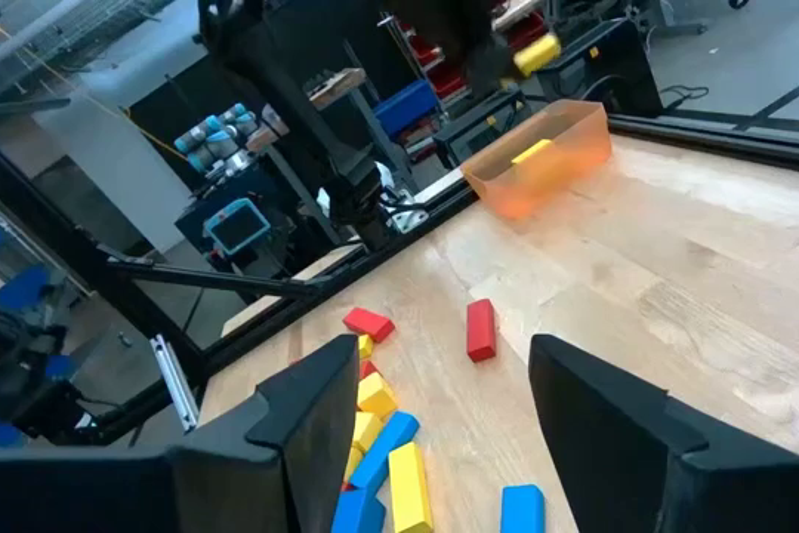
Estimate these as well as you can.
What left-right shift would put the TCP in line with the red block seen at column 481, row 319? Spell it out. Right seven centimetres.
how far left right up down to get on the yellow block seen at column 406, row 459
Spell it out. Left one centimetre; down twenty-three centimetres.
Find the distance between the red block seen at column 481, row 319 and the camera. Spell it out. Forty-eight centimetres.
